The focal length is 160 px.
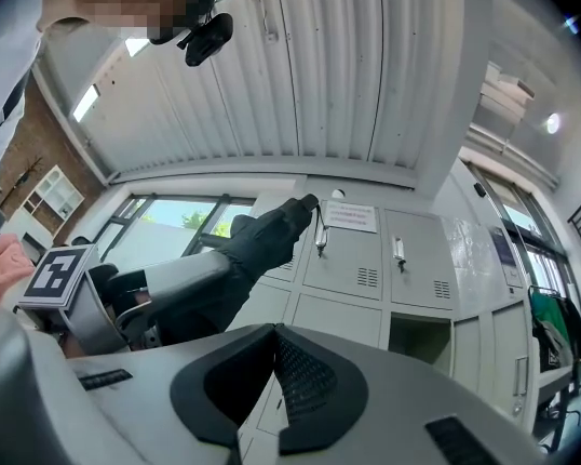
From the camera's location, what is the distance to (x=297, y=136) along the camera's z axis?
1.53m

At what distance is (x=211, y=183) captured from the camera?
1.87 metres

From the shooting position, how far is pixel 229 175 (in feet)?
5.83

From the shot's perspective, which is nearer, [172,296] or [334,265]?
[172,296]

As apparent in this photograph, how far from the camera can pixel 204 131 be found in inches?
64.11

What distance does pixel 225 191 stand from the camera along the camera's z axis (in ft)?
6.38

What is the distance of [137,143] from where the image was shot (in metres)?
1.85

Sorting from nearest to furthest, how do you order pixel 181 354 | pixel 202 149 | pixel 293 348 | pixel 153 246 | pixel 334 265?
pixel 181 354, pixel 293 348, pixel 334 265, pixel 153 246, pixel 202 149

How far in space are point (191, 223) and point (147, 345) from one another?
6.840 ft

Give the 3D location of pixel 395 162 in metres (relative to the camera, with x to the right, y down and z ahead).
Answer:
(1.073, -0.709, 1.463)

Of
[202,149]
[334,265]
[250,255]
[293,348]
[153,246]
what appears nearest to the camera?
[293,348]

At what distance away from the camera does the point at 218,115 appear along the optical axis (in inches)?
57.29

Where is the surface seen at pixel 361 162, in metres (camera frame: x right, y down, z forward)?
(0.723, -0.707, 1.547)

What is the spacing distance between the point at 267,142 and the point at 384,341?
1.87 m

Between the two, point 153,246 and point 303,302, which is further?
point 153,246

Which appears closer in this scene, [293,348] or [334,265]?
[293,348]

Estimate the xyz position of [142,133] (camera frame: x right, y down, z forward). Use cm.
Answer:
(-220.2, -155.0, 169.5)

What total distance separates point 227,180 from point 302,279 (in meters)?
1.67

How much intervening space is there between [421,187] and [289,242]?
171.9 centimetres

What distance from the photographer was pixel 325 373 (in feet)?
0.19

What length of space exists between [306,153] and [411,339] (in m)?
1.76

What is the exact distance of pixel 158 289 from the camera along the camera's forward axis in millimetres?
92

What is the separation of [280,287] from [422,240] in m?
0.59
